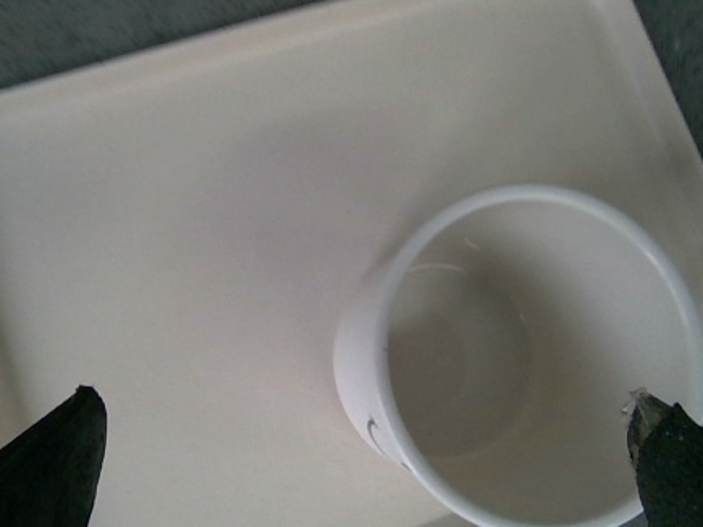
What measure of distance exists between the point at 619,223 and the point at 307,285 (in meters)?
0.126

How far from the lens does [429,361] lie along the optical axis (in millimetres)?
270

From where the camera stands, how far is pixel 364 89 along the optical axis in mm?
302

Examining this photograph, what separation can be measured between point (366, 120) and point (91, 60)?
0.127 m

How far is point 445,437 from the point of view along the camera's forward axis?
0.265 metres

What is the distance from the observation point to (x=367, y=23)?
1.017 feet

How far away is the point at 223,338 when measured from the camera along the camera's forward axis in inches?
10.33

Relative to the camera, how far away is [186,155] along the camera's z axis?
0.279 meters

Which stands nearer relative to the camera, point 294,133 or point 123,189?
point 123,189

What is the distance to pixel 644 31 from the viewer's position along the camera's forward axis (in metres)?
0.323

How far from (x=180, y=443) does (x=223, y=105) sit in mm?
147

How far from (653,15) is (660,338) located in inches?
7.92

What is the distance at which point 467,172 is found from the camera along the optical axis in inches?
11.84

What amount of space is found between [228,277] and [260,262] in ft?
0.050

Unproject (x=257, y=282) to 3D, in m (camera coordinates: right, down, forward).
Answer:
(-0.040, 0.008, 0.271)

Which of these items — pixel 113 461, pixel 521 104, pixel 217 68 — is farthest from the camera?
pixel 521 104

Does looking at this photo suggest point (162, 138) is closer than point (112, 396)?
No

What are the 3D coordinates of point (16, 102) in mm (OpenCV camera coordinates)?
(-143, -69, 267)

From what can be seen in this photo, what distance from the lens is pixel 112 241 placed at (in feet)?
0.868

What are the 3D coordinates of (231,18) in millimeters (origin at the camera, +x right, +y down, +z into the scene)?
(-56, -115, 300)

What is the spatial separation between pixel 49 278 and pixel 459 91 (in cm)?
20.3

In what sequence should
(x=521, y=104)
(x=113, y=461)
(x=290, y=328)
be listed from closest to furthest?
(x=113, y=461), (x=290, y=328), (x=521, y=104)

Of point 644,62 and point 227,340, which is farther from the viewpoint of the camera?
point 644,62
